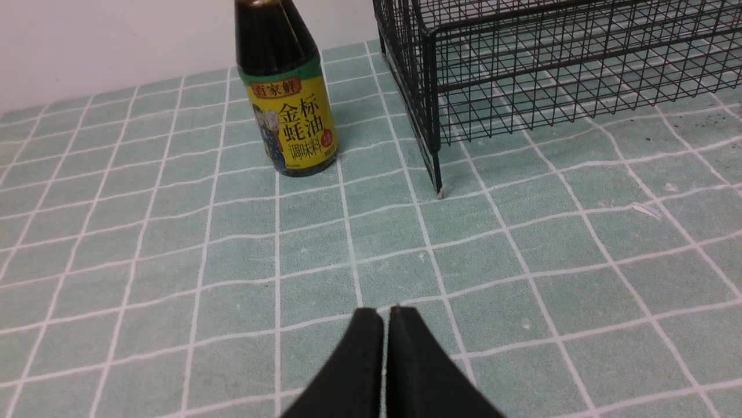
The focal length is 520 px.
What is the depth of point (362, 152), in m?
0.41
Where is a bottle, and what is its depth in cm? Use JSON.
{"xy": [279, 65], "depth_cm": 33.6}
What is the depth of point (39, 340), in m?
0.30
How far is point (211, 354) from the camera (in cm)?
28.2
